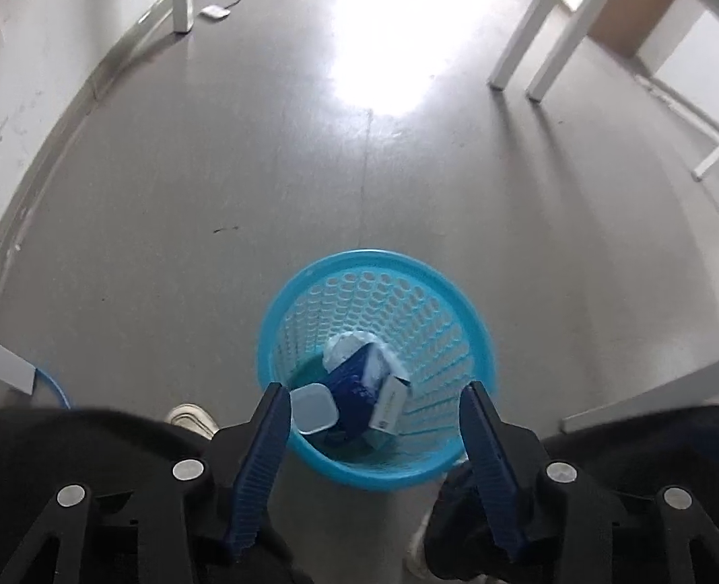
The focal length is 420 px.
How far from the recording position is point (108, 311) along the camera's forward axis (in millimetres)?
613

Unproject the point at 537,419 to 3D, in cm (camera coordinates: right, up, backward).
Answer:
(33.4, -24.0, -70.3)

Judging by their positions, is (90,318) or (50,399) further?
(90,318)

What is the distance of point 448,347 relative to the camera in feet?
1.709

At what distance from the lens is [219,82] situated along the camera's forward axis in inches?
35.68

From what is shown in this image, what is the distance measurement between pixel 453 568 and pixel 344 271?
411 mm

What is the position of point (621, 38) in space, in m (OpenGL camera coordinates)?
(1.576, 1.549, -1.788)

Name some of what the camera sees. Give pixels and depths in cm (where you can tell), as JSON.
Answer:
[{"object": "white plastic cup", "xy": [311, 408], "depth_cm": 51.7}, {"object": "blue perforated trash basket", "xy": [439, 313], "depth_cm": 51.4}, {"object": "blue-and-white carton", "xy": [388, 407], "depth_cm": 51.2}, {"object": "blue wrapper", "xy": [355, 370], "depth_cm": 59.3}, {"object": "blue cable", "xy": [62, 394]}]

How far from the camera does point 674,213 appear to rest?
3.823 ft

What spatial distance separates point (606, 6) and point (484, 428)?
2687 mm

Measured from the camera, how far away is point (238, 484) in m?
0.079

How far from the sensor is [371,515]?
572 millimetres

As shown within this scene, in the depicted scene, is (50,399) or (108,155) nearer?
(50,399)

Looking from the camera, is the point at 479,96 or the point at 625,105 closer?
the point at 479,96

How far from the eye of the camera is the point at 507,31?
145.7 centimetres

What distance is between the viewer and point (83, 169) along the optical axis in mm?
713

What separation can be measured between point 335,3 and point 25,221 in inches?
48.12

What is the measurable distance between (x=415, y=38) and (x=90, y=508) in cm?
148.2
